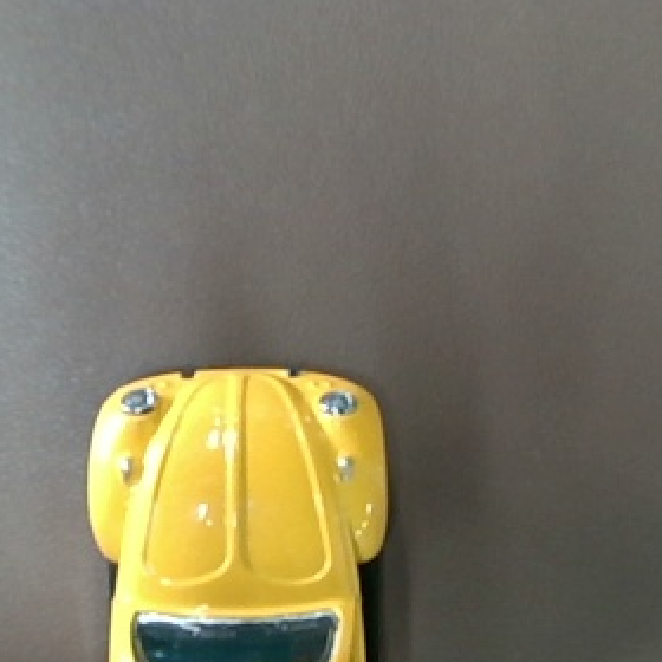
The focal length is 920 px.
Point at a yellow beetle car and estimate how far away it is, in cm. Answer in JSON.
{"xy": [235, 637], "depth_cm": 12.6}
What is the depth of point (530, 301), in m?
0.16
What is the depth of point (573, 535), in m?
0.17
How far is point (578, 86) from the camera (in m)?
0.16
